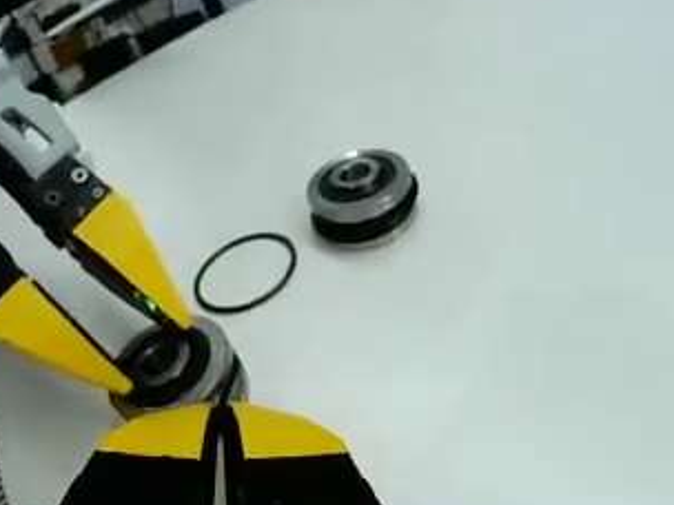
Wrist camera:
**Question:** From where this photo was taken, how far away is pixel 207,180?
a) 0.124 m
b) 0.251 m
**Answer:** b)

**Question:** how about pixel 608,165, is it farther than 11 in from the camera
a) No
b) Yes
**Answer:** a)

